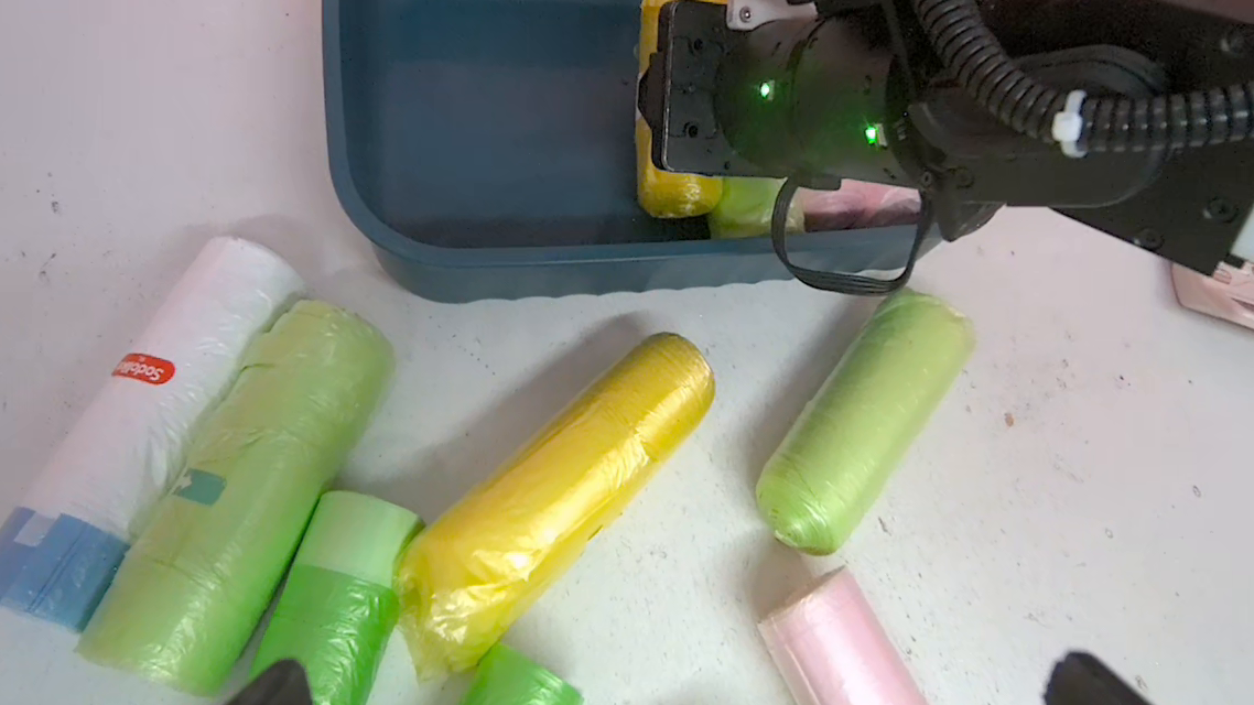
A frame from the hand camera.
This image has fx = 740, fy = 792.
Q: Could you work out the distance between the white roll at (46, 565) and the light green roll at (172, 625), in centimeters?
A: 4.7 centimeters
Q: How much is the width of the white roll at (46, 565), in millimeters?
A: 39 millimeters
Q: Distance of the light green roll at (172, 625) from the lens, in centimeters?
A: 24.5 centimeters
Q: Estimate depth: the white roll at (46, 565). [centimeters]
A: 24.7 centimeters
